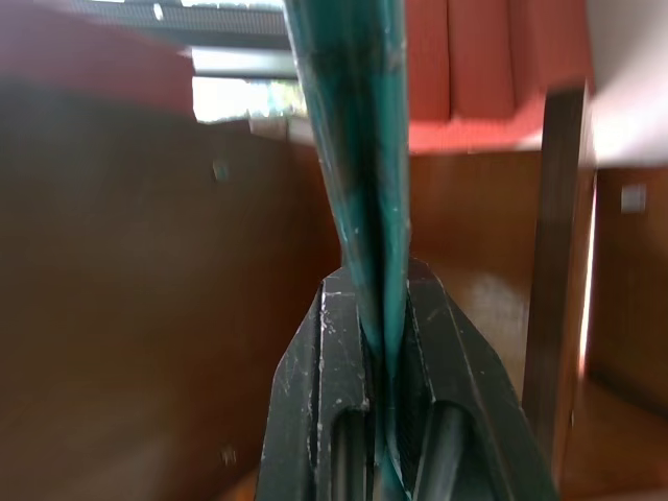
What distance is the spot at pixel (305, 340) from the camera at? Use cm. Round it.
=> Its depth is about 7 centimetres.
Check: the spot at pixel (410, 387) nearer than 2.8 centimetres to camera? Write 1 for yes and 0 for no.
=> 0
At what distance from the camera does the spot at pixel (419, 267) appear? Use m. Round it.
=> I'd estimate 0.08 metres.
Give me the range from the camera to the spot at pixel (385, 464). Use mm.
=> 75 millimetres or so.
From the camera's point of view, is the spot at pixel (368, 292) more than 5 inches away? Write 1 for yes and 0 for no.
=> 0
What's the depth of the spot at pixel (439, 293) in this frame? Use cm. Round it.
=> Around 8 centimetres.
